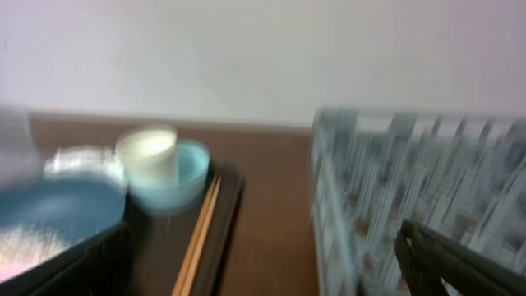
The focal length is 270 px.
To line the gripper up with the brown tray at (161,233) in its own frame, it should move 124 mm to the left and 164 mm down.
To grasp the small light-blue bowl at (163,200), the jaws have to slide left.
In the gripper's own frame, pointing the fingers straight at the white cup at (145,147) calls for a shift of 160 mm to the left and 81 mm down.
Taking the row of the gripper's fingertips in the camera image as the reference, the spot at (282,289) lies below it.
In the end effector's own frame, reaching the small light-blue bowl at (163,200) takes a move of 131 mm to the left, 139 mm down and 219 mm forward.
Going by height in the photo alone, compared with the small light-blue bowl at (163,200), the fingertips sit lower.
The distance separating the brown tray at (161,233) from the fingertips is 276 mm.
